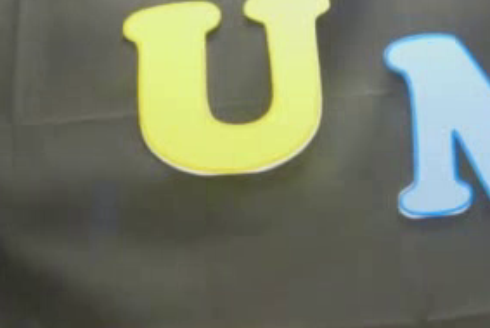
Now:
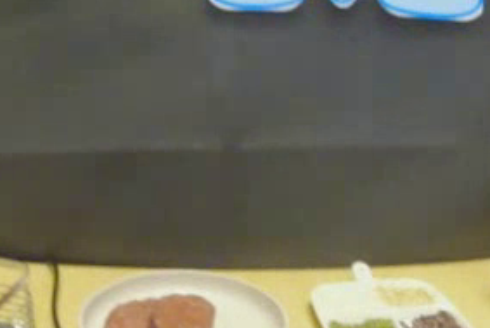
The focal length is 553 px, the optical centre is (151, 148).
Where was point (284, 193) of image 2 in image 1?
out of view
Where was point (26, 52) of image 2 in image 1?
[267, 255]
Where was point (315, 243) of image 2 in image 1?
out of view
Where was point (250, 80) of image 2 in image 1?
[436, 267]
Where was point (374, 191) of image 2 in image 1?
out of view
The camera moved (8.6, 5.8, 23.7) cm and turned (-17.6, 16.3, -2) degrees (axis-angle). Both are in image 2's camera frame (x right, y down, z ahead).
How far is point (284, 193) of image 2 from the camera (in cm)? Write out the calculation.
In image 1: out of view, so can't triangulate
Depth by eye ≈ 71.4 cm
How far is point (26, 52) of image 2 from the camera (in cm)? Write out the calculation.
In image 1: (267, 255)
Lens distortion: too large to triangulate
Depth by eye ≈ 68.0 cm
